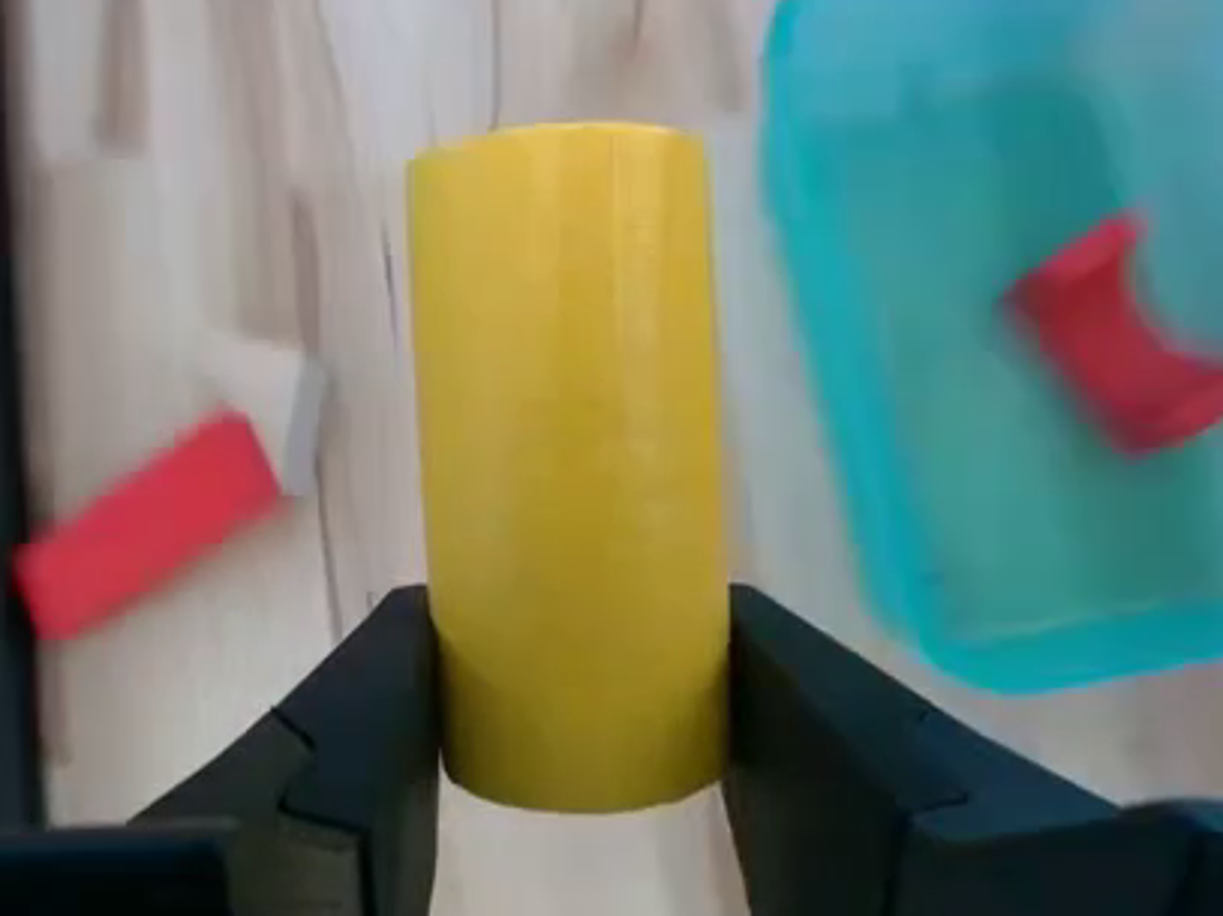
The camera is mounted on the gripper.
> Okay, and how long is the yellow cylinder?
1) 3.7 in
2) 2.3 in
2
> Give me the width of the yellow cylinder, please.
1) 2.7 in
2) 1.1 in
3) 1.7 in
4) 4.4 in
2
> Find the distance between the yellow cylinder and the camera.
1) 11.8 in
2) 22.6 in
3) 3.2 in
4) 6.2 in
3
